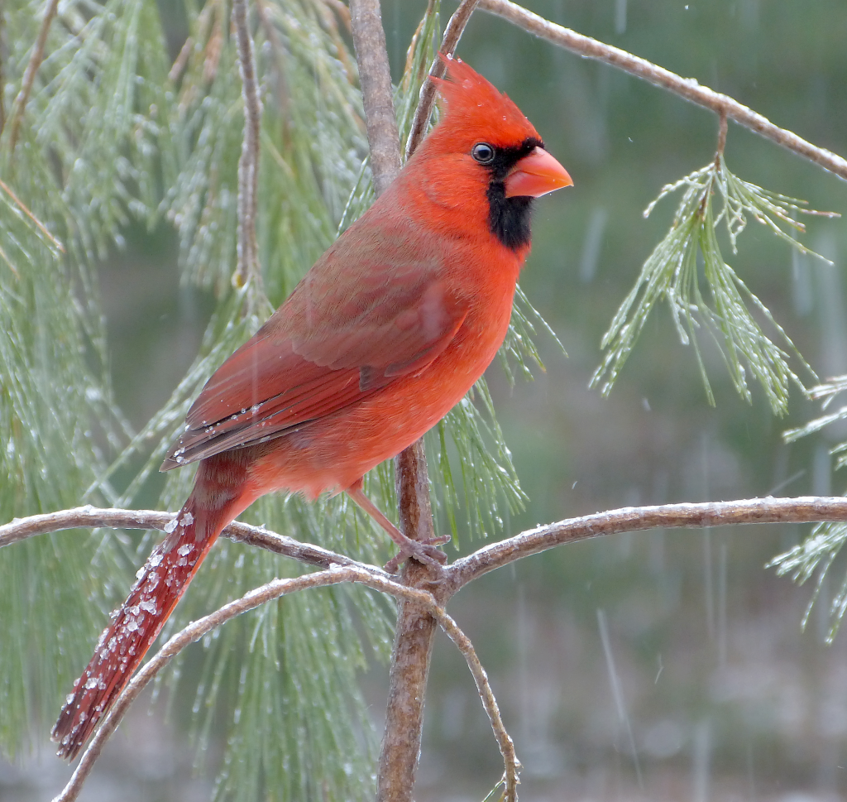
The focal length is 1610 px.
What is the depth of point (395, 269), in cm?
45.8
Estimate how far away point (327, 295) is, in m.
0.459
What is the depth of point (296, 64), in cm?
53.4
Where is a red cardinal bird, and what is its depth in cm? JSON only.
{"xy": [347, 358], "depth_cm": 45.2}
